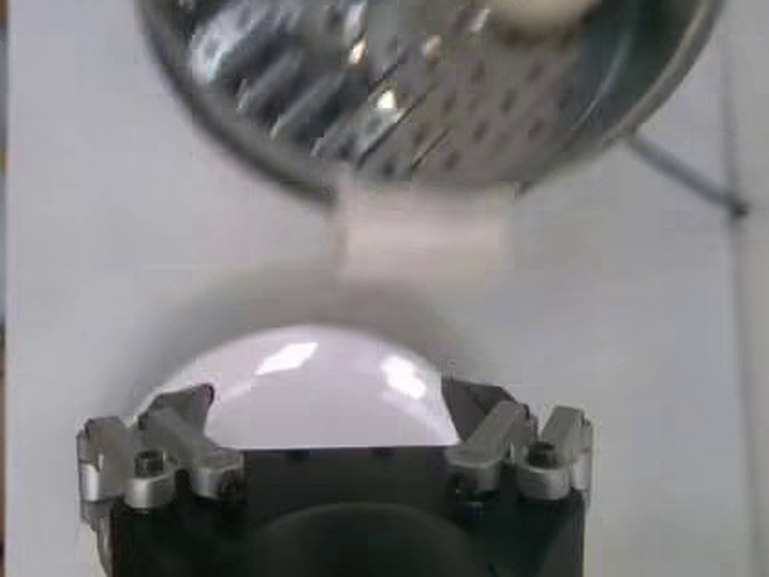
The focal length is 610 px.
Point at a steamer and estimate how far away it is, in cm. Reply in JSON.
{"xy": [275, 66], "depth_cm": 33.2}
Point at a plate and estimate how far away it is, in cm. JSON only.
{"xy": [301, 376], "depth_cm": 45.6}
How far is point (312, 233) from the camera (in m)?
0.48
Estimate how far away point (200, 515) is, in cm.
14.4
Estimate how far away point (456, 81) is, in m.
0.34
